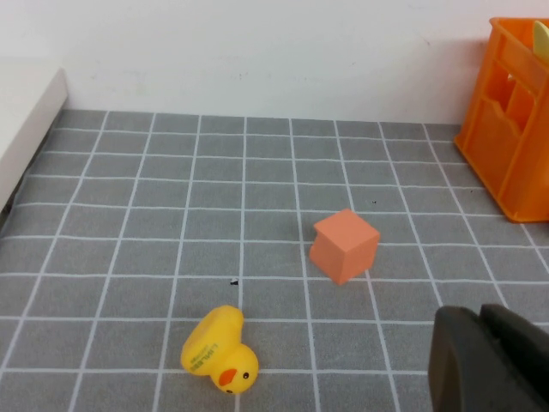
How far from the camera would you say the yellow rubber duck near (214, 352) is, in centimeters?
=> Approximately 30.1 cm
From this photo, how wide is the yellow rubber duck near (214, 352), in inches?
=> Approximately 1.7 in
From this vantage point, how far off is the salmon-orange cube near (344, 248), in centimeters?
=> Approximately 38.0 cm
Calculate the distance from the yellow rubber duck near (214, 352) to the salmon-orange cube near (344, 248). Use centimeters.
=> Approximately 12.9 cm
